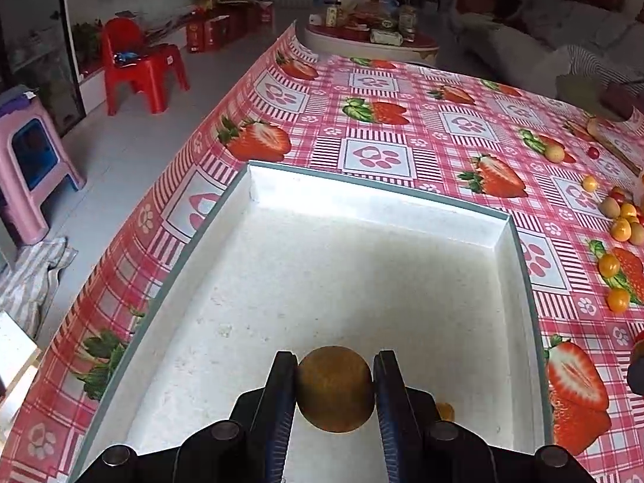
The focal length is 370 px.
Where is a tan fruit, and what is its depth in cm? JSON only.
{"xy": [335, 388], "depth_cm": 10.4}
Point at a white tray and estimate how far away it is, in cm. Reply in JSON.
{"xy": [503, 225], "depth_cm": 25.6}
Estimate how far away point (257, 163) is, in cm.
26.5
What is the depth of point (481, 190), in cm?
33.5
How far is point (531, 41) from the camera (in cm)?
176.3
